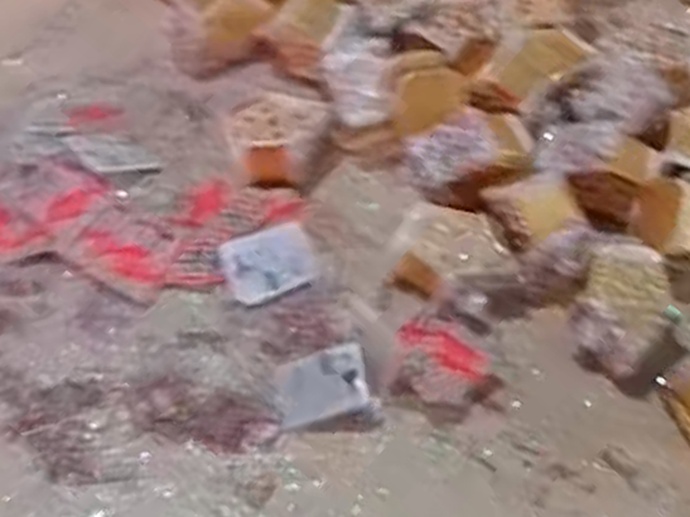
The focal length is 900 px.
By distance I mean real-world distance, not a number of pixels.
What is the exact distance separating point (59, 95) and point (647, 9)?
51.1cm

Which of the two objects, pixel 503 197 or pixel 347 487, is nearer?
pixel 347 487

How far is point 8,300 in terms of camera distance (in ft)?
2.07

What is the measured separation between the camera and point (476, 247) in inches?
23.63

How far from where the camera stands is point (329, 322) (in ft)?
2.02

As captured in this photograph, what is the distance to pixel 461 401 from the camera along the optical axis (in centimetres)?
58.0

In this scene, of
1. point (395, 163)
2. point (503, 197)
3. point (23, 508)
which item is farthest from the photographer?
point (395, 163)

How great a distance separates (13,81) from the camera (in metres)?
0.75

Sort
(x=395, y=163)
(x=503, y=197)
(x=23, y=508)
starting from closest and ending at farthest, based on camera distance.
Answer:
(x=23, y=508) < (x=503, y=197) < (x=395, y=163)

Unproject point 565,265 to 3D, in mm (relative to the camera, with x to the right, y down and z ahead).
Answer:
(148, 5, 600)

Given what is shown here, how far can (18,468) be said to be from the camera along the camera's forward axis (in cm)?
56.6

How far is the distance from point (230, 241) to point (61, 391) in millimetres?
151

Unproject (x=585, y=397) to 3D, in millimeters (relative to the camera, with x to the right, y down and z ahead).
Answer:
(159, 92, 590)

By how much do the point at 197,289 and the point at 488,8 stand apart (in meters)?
0.33

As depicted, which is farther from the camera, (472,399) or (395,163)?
(395,163)

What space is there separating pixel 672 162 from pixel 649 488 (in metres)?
0.23

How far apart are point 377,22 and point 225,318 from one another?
27.0 centimetres

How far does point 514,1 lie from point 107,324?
15.78 inches

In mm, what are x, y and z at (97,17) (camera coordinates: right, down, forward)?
(-211, -207, 776)

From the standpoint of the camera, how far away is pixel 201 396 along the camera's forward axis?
589 millimetres

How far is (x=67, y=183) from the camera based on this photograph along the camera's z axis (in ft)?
2.15

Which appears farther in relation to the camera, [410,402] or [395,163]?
[395,163]

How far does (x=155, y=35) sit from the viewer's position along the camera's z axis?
0.76 meters
